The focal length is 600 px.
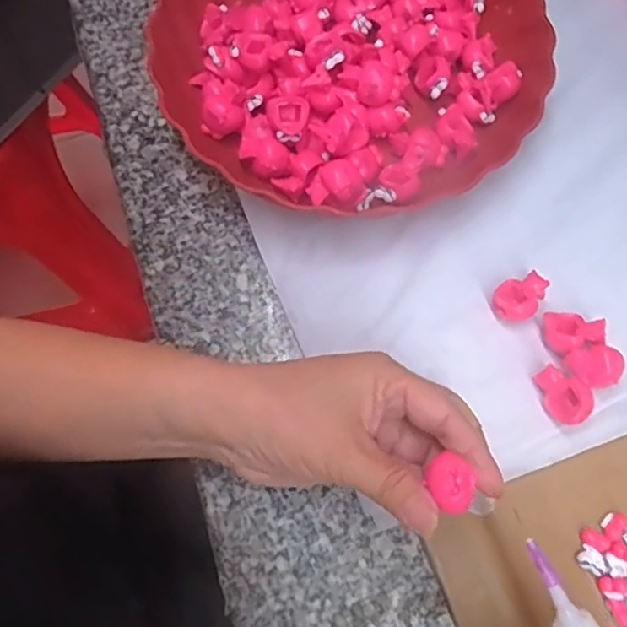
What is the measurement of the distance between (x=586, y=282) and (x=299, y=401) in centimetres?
19.8

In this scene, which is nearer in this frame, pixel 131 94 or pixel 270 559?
pixel 270 559

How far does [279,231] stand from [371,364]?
0.433 ft

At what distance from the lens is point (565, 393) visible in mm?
313

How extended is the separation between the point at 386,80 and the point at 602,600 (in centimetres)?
30.5

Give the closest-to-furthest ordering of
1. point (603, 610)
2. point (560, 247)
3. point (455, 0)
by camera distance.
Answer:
point (603, 610) < point (560, 247) < point (455, 0)

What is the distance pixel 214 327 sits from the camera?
364 millimetres

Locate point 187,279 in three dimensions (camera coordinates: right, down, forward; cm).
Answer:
(-7.7, -2.1, 37.5)

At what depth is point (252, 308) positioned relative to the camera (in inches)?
14.43

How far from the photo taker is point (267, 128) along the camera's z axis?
0.37 meters

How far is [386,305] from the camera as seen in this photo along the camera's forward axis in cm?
35.0

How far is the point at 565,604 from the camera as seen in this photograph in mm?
230

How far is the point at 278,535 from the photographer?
0.33 metres

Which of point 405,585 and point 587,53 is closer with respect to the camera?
point 405,585

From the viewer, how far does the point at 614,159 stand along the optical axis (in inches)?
14.88

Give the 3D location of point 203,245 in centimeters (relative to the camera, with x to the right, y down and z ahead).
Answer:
(-6.8, -4.3, 38.1)

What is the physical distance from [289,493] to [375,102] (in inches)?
9.20

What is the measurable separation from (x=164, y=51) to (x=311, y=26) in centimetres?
9.4

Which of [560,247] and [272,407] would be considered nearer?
[272,407]

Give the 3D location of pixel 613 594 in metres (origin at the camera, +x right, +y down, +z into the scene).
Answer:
(0.149, 0.139, 0.300)

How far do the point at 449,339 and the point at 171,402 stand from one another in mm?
158

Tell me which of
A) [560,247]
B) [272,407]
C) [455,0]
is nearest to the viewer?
[272,407]

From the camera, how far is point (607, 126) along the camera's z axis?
0.39m
